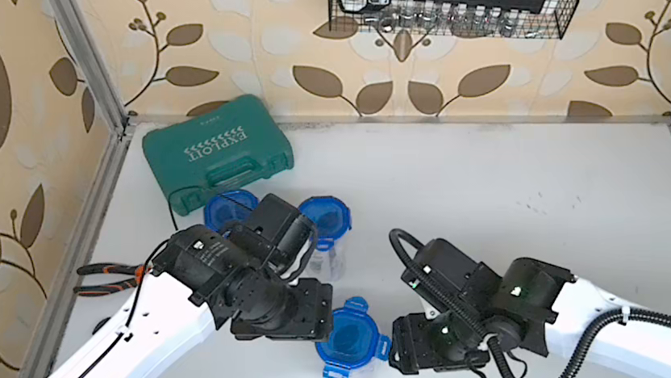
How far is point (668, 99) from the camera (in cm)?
124.9
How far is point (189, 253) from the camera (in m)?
0.52
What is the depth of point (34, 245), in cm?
98.9
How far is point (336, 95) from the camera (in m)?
1.24
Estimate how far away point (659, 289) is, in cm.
98.9
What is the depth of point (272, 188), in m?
1.14
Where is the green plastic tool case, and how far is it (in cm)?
(237, 144), 113.2 cm
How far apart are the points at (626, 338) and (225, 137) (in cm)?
83.3
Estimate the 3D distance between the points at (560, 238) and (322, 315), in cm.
55.3
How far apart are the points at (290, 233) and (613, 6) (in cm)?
78.7
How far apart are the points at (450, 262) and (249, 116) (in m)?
0.72
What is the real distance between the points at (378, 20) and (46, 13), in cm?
59.3
